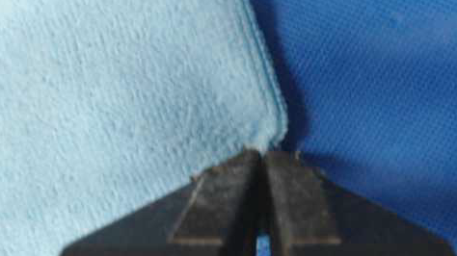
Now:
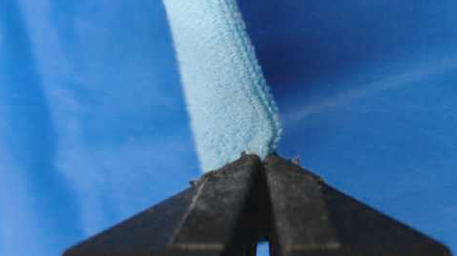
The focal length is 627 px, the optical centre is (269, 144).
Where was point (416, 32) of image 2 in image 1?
out of view
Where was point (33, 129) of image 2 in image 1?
out of view
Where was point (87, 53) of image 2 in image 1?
out of view
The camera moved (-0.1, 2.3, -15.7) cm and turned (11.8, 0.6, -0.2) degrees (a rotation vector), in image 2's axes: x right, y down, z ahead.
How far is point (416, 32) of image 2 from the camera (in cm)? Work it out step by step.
In image 1: out of view, so can't triangulate
Depth by eye ~ 32.1 cm
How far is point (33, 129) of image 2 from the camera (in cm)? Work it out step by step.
In image 1: out of view, so can't triangulate
Depth by eye ~ 32.0 cm
